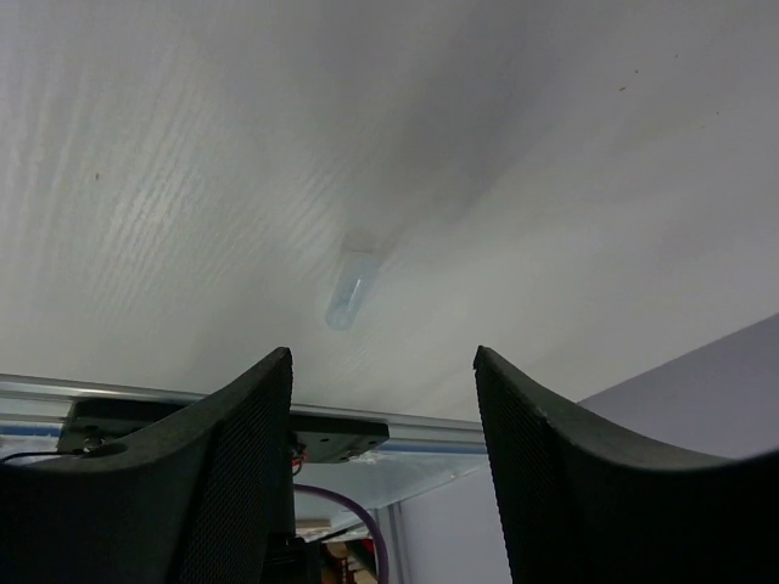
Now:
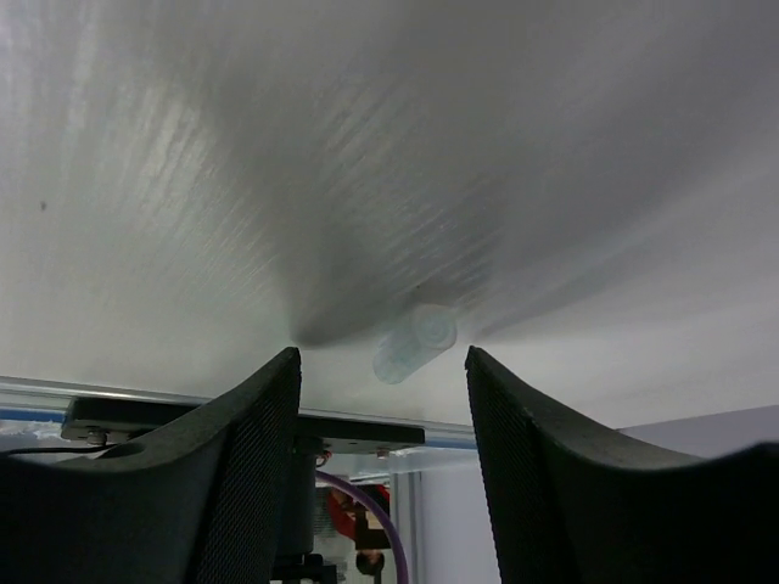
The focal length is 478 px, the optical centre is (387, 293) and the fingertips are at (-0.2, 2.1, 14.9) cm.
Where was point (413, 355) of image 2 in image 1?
[352, 293]
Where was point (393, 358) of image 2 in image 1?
[339, 303]
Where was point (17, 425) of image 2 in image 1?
[17, 440]
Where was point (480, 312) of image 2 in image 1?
[400, 255]
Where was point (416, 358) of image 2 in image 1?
[353, 298]
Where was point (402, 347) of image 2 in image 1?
[343, 291]
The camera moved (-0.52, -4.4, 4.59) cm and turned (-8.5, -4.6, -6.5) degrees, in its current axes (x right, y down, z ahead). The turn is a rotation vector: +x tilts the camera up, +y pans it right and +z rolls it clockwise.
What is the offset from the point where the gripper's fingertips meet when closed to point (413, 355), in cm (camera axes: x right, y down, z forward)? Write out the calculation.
In image 1: (352, 293)
Lens distortion: small
With the camera's turn undone = (352, 293) rotated by (8.5, 4.6, 6.5) degrees = (395, 220)
Disparity in y = 220 - 355 = -135 px
Pixels from centre = 220 - 293 = -73 px
Depth = (focal length * move down - pixels from centre * move ahead) / disparity = (478 * (-4.4) - (-73) * 4.59) / (-135) = (-2103.2 - (-335.07)) / (-135) = -1768.13 / (-135) = 13.1 cm
Right of the camera = (x - centre x) * depth / focal length = (413 - 387) * 13.1 / 478 = 0.7 cm
Down from the camera = (y - centre y) * depth / focal length = (355 - 293) * 13.1 / 478 = 1.7 cm
From the fingertips = (right, down, depth) - fingertips = (0.7, 1.7, 13.1) - (-0.2, 2.1, 14.9) = (0.9, -0.4, -1.8) cm
Is that point where the fingertips would close? maybe
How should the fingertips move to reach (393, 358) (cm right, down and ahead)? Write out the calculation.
In image 1: (339, 303)
Lens distortion: small
With the camera's turn undone = (339, 303) rotated by (8.5, 4.6, 6.5) degrees = (380, 229)
Disparity in y = 229 - 358 = -129 px
Pixels from centre = 229 - 293 = -64 px
Depth = (focal length * move down - pixels from centre * move ahead) / disparity = (478 * (-4.4) - (-64) * 4.59) / (-129) = (-2103.2 - (-293.76)) / (-129) = -1809.44 / (-129) = 14.0 cm
Right of the camera = (x - centre x) * depth / focal length = (393 - 387) * 14.0 / 478 = 0.2 cm
Down from the camera = (y - centre y) * depth / focal length = (358 - 293) * 14.0 / 478 = 1.9 cm
From the fingertips = (right, down, depth) - fingertips = (0.2, 1.9, 14.0) - (-0.2, 2.1, 14.9) = (0.4, -0.2, -0.9) cm
Is that point where the fingertips would close? yes
